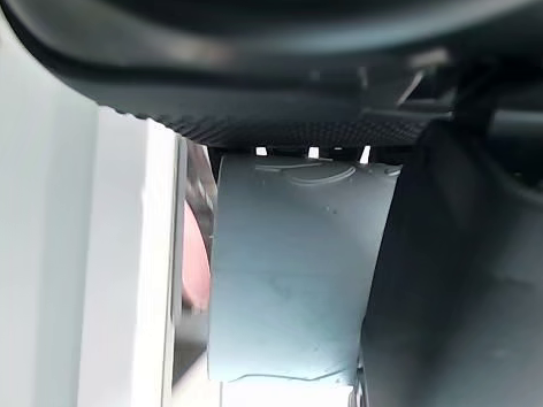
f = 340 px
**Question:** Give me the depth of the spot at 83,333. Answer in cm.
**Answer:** It's about 26.5 centimeters away.

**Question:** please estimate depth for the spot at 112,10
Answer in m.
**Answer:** Depth: 0.049 meters.

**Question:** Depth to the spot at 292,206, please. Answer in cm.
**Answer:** The spot at 292,206 sits about 8.6 centimeters away.

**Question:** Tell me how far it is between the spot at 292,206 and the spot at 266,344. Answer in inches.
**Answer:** My estimate is 1.4 inches.

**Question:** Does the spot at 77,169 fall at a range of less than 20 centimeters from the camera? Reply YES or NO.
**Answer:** NO.

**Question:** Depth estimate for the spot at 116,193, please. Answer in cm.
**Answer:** The camera is 29.0 centimeters from the spot at 116,193.

